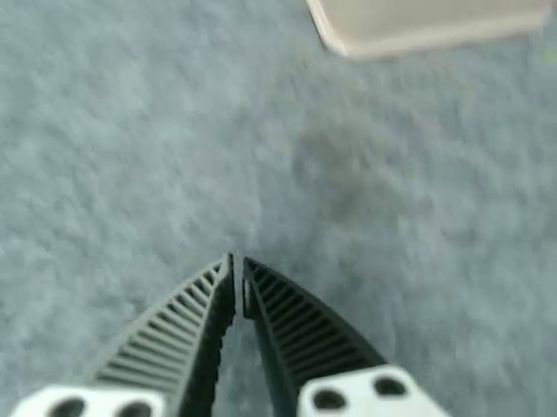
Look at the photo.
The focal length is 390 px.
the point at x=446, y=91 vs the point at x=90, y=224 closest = the point at x=90, y=224
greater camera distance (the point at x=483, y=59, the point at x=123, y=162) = the point at x=483, y=59
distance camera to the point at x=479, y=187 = 167 mm
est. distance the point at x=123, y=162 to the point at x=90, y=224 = 27 mm
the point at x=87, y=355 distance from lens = 136 mm
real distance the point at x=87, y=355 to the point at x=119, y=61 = 119 mm
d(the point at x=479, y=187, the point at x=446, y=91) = 47 mm
